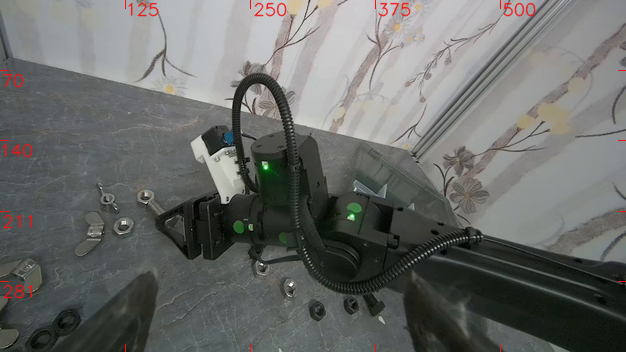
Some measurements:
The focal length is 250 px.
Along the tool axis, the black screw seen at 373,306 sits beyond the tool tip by 7.4 inches.
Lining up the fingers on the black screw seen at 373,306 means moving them 6.2 inches to the right and 12.4 inches down.
